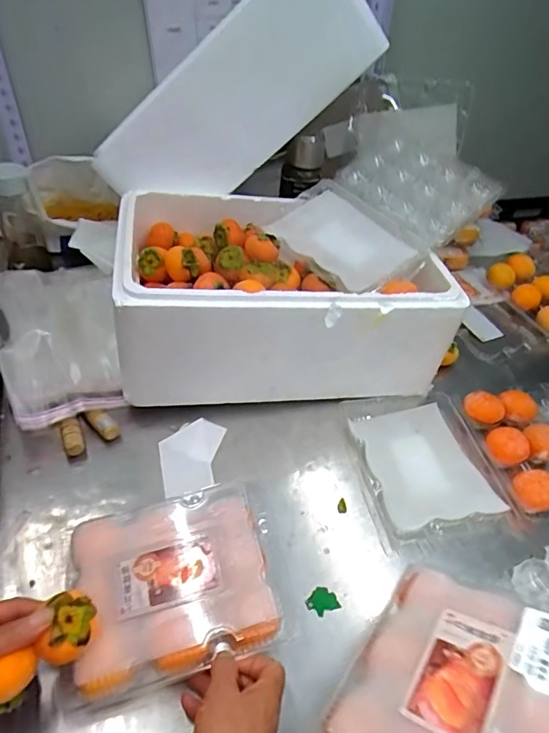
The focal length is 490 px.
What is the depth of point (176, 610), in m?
0.47
